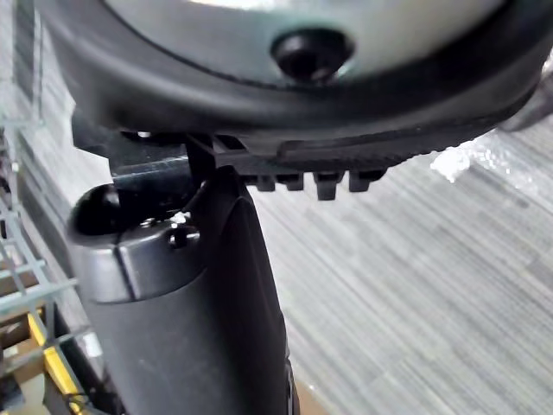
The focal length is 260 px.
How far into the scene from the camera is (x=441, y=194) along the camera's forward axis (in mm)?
628

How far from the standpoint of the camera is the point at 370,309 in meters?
0.857

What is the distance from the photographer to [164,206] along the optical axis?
0.201ft

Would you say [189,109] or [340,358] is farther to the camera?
[340,358]

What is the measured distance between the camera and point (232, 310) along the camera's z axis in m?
0.063

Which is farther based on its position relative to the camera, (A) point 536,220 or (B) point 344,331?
(B) point 344,331

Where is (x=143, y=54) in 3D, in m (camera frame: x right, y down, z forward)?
(-0.024, -0.027, 0.045)

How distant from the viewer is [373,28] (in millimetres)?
42

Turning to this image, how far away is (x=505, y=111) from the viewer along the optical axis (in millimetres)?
59

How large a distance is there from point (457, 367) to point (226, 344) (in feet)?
3.266

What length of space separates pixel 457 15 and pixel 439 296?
83.8cm

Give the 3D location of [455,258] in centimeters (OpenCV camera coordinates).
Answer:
(44.5, 12.0, 66.5)

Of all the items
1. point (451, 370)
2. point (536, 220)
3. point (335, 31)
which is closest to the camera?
point (335, 31)

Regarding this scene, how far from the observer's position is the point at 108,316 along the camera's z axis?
5.4 centimetres

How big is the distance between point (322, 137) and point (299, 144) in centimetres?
1.1

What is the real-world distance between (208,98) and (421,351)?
3.300 ft

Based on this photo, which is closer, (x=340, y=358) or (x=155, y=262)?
(x=155, y=262)

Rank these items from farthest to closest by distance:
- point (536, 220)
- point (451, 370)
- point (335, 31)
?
point (451, 370) > point (536, 220) > point (335, 31)

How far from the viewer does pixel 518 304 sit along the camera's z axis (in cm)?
63.2

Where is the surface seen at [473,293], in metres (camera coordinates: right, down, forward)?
(0.499, 0.214, 0.676)

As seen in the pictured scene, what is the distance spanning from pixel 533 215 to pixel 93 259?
769mm

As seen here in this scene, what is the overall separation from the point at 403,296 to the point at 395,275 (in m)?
0.074

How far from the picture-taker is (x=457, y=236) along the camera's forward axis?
64.5cm
